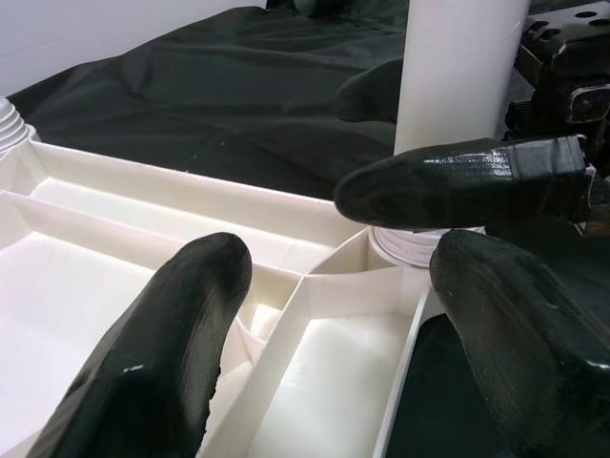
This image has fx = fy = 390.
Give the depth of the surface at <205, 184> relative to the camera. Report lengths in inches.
about 10 inches
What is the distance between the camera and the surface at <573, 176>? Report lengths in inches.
about 4 inches
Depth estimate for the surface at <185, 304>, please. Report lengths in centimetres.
about 7 centimetres
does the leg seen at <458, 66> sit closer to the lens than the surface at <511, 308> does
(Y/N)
N
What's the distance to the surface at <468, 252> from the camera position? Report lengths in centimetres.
about 9 centimetres
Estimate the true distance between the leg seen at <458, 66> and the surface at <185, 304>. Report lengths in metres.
about 0.11 metres
